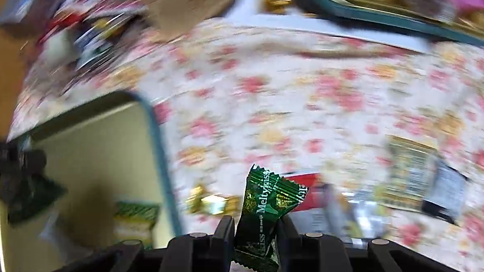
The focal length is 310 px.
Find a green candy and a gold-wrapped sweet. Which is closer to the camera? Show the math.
Green candy: at (264, 211), depth ≈ 13.9 cm
Gold-wrapped sweet: at (205, 202), depth ≈ 30.1 cm
Compare the depths: 13.9 < 30.1
Closer to the camera: green candy
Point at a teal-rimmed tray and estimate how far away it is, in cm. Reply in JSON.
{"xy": [413, 21], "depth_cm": 28.1}
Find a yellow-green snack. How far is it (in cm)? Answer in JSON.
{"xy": [136, 219], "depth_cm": 29.5}
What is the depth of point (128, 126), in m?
0.335
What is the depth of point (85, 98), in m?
0.339
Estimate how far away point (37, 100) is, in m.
0.355
